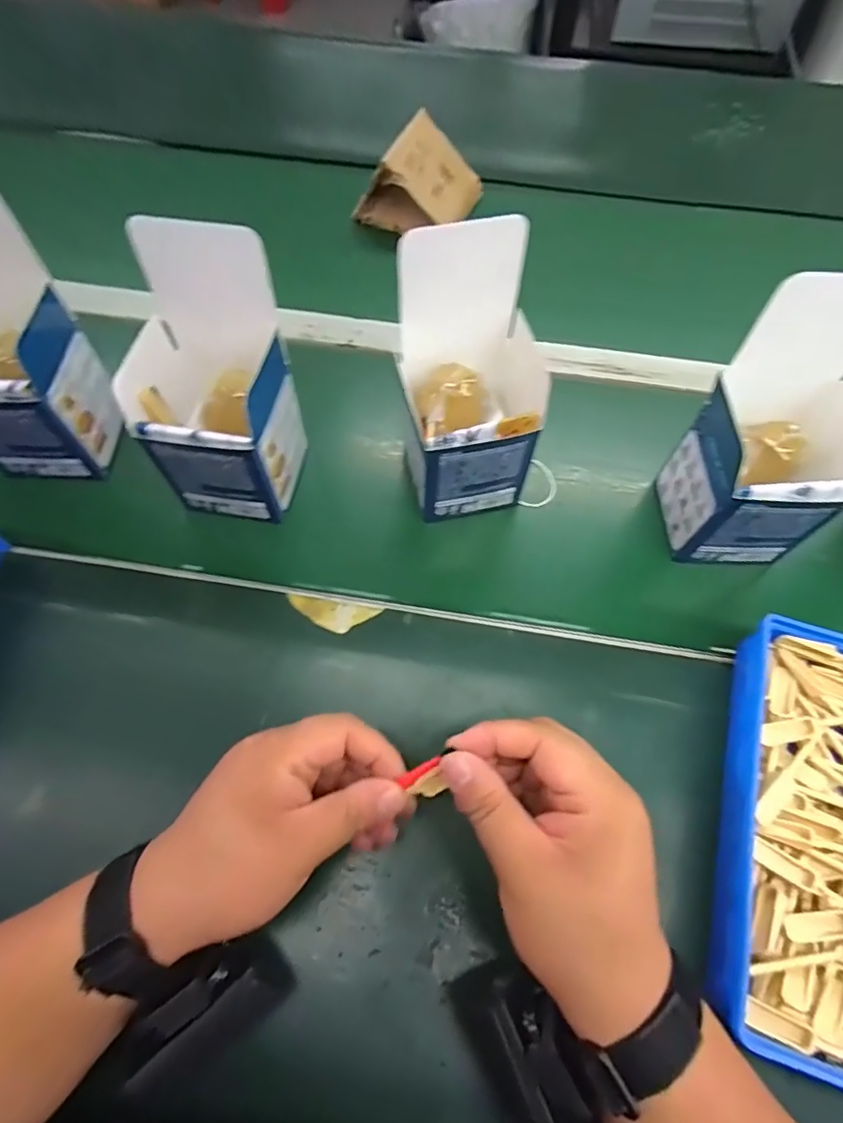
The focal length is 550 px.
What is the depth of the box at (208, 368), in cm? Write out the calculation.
Opposite edges: (208, 222), (208, 512)
Real span: about 20.1 cm
Span in the image = 512 - 222 = 290 px
Depth = focal length * real span / span in the image = 550 * 20.1 / 290 = 38.1 cm
